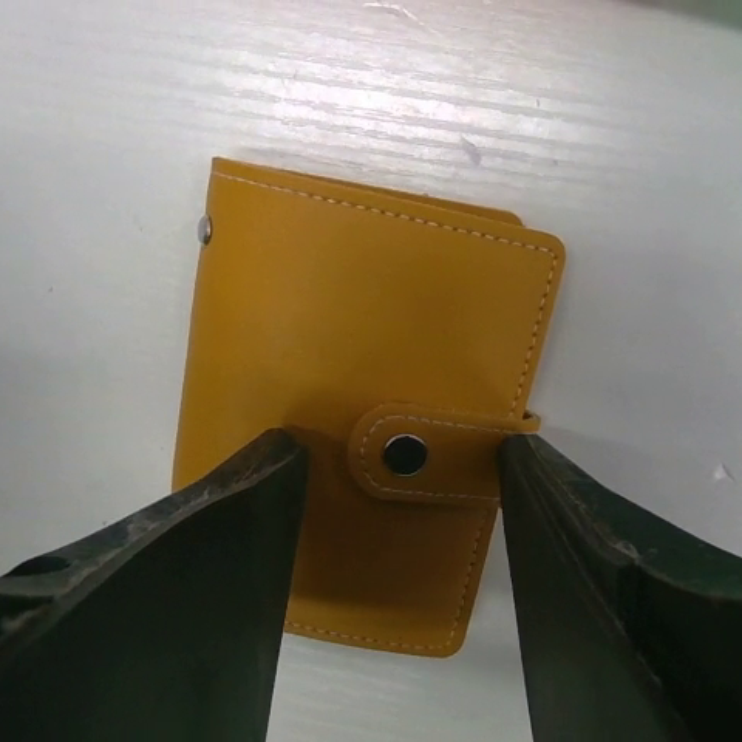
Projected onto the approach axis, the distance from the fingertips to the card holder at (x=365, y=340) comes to 15 mm.
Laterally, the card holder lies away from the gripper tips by 8 mm left.
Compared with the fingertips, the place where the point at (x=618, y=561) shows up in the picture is lower.
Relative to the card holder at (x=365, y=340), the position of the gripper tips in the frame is lower.
